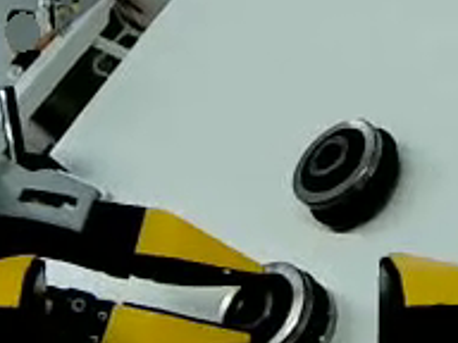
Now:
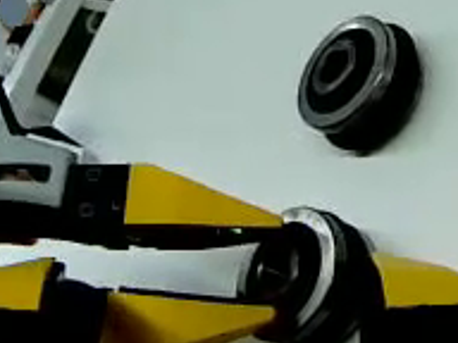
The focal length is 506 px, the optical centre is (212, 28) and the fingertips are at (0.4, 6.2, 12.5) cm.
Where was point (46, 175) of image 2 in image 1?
[72, 204]
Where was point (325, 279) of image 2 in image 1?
[292, 320]
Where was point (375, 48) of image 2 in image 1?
[364, 147]
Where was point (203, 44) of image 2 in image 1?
[215, 113]
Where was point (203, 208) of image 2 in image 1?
[202, 250]
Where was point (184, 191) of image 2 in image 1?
[188, 234]
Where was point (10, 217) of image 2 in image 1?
[31, 234]
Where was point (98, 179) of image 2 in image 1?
[114, 214]
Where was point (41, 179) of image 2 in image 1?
[67, 207]
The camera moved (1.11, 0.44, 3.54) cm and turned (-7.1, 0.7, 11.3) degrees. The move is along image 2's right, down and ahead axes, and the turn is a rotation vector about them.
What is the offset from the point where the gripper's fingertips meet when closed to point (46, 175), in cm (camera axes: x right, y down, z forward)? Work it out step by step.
In image 1: (72, 204)
Lens distortion: too large to triangulate
Estimated depth: about 16.0 cm
Right of the camera: about -5.6 cm
Down from the camera: about 5.0 cm
Offset = (right, down, depth) - fingertips = (-5.6, 5.0, 16.0) - (0.4, 6.2, 12.5) = (-6.0, -1.2, 3.5) cm
If I closed now, would that point be between the fingertips? no
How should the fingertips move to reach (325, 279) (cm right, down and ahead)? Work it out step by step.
In image 1: (292, 320)
Lens distortion: too large to triangulate
Estimated depth: about 11.5 cm
Right of the camera: about 2.9 cm
Down from the camera: about 6.4 cm
Offset = (right, down, depth) - fingertips = (2.9, 6.4, 11.5) - (0.4, 6.2, 12.5) = (2.5, 0.2, -1.0) cm
If I closed now, would that point be between the fingertips? maybe
